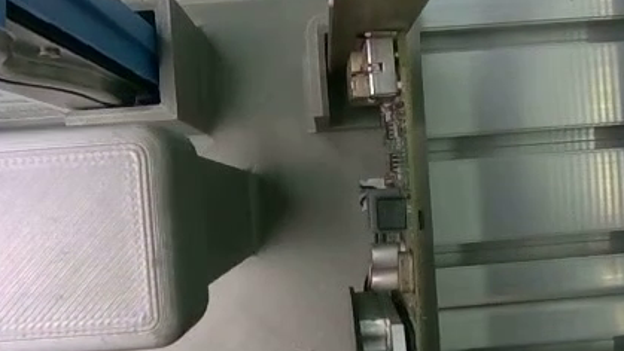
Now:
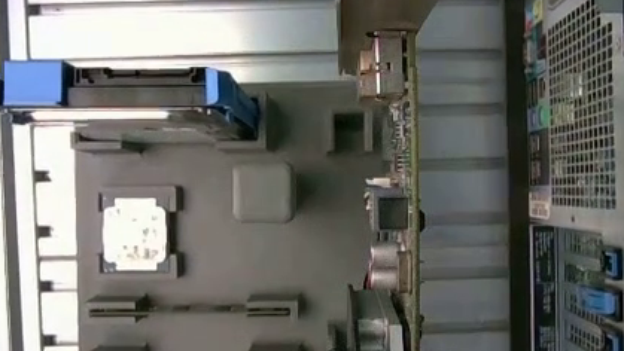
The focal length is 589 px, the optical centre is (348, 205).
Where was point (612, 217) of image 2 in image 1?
out of view
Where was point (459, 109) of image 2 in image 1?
[571, 31]
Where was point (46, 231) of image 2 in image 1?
out of view
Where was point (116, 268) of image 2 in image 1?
out of view
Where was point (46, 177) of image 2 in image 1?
out of view
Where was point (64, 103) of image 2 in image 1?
out of view
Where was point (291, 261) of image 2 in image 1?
[259, 347]
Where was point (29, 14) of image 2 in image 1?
out of view
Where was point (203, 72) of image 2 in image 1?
out of view
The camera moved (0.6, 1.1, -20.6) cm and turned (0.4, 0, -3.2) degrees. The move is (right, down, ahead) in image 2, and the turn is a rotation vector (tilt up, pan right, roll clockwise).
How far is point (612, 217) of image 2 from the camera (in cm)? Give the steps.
Match in image 1: out of view, so can't triangulate
Depth by eye ≈ 28.7 cm
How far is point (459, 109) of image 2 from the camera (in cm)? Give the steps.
Match in image 1: (571, 31)
Lens distortion: small
With the camera's turn undone = (571, 31) rotated by (-0.4, 0, 3.2) degrees = (580, 48)
Shift in x = 580 - 459 = 121 px
Pixels from centre = 580 - 348 = 232 px
Depth = (focal length × move right - pixels from centre × move ahead) / shift = (589 × 0.6 - 232 × (-20.6)) / 121 = (353.4 - (-4779.2)) / 121 = 5132.6 / 121 = 42.4 cm
